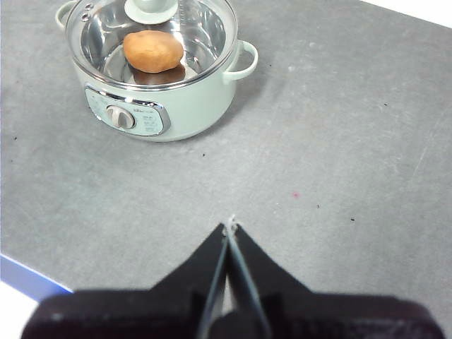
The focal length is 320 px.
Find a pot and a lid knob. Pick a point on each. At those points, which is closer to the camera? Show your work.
Pot: pixel (170, 105), depth ≈ 42.6 cm
Lid knob: pixel (150, 12), depth ≈ 49.6 cm
Depths: 42.6 < 49.6
Closer: pot
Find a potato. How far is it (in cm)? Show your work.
Position in the image: (151, 51)
Edge pixels: (123, 51), (183, 51)
Size in pixels = 183 - 123 = 60 px
True size ≈ 9.0 cm
Distance from the camera = focal length × true size / size in pixels = 320 × 9.0 / 60 = 48.0 cm
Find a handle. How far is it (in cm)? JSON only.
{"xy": [245, 46], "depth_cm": 46.8}
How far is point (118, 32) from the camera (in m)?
0.510
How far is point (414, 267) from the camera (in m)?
0.447
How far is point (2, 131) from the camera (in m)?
0.512
